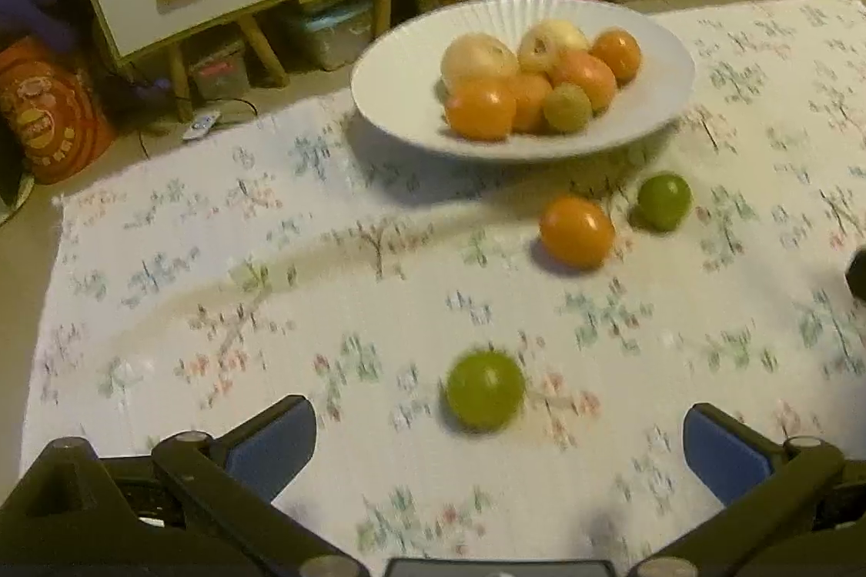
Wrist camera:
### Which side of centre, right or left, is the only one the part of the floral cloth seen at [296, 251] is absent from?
right

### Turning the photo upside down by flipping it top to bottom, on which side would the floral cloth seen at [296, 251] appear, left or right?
left

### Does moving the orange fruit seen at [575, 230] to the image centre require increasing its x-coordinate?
no

